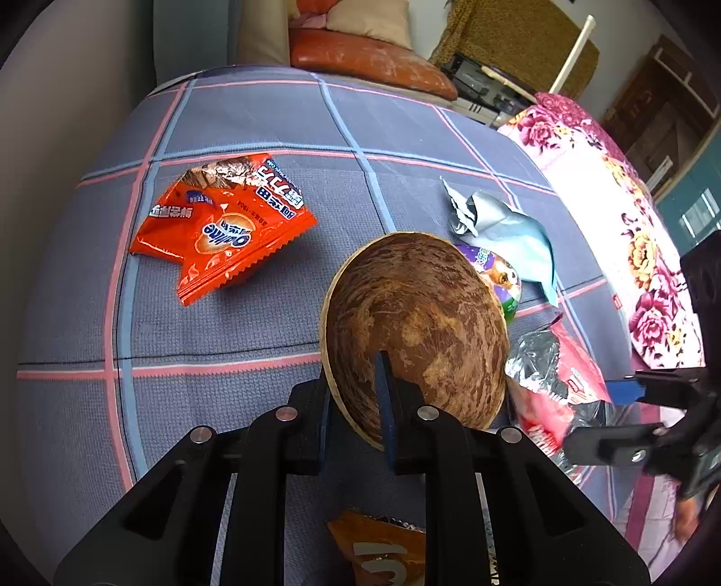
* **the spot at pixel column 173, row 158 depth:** 15.9 cm
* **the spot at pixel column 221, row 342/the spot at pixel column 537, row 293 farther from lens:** the spot at pixel column 537, row 293
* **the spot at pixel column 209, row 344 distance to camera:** 11.6 cm
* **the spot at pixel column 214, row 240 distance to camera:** 11.6 cm
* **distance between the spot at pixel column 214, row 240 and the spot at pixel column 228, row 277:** 2.8 cm
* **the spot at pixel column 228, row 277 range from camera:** 10.2 cm
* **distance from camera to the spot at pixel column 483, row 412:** 11.5 cm
